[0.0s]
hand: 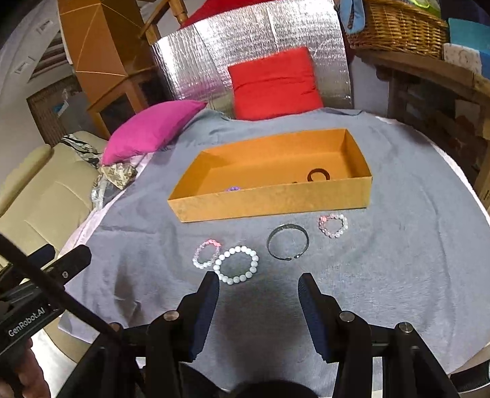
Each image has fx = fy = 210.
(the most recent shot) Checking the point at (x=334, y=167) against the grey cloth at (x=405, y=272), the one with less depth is the grey cloth at (x=405, y=272).
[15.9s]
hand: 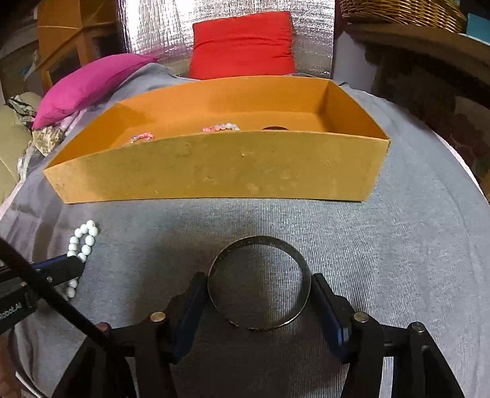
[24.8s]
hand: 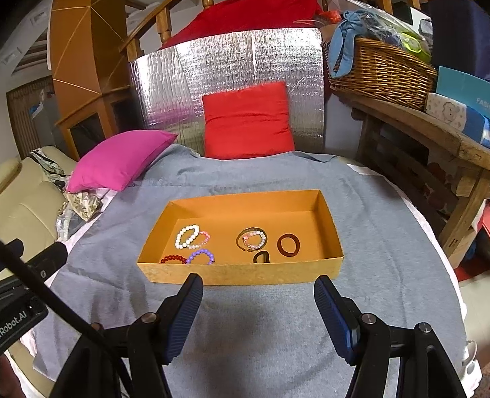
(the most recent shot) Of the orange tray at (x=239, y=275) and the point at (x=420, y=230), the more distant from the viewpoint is the point at (x=420, y=230).
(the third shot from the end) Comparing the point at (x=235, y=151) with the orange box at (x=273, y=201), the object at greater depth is the point at (x=235, y=151).
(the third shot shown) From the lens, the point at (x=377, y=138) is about 90.7 cm away.
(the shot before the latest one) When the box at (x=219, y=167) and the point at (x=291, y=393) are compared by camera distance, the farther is the box at (x=219, y=167).
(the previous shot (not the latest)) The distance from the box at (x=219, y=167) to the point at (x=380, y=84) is 102.6 cm.
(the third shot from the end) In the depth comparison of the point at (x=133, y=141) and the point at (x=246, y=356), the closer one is the point at (x=246, y=356).
